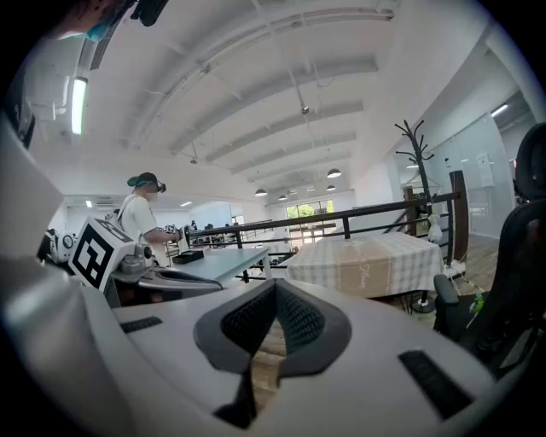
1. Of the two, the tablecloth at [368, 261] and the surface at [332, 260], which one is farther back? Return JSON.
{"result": "surface at [332, 260]"}
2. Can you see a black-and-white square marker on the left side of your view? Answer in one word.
Yes
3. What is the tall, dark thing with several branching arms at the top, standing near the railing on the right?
A coat rack
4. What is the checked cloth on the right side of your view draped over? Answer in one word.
Table
